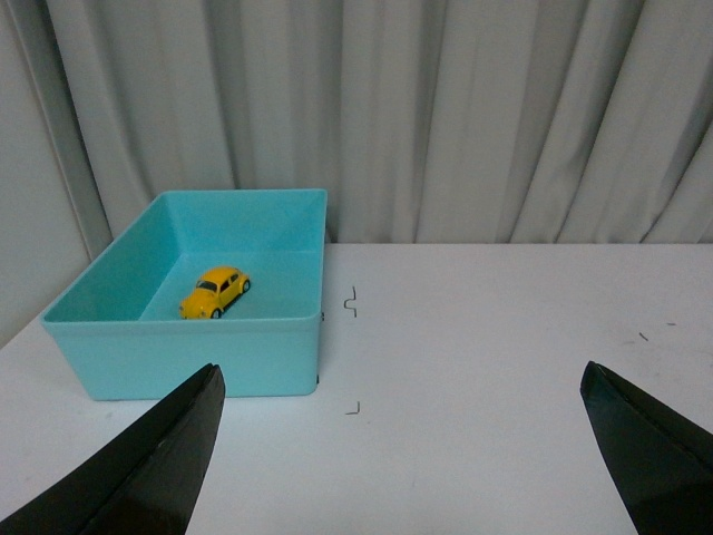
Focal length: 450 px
the rounded glossy toy car z distance from camera:
20.2 inches
lateral correction for the rounded glossy toy car:
Left
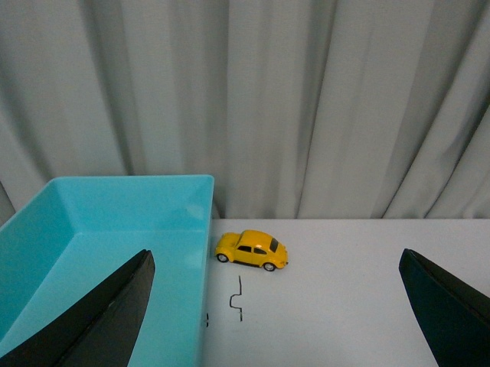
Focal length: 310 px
the rounded glossy toy car z distance from camera:
16.7 inches
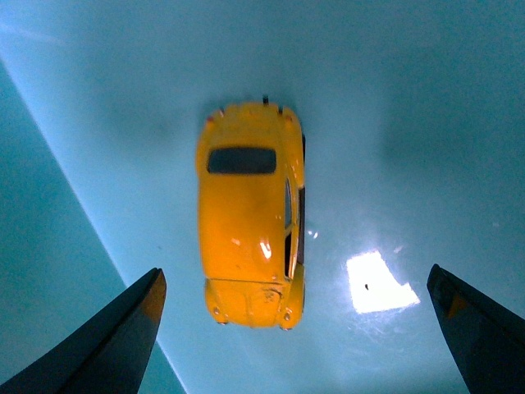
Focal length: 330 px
the rounded glossy toy car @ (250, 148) z distance from camera:
4.8 inches
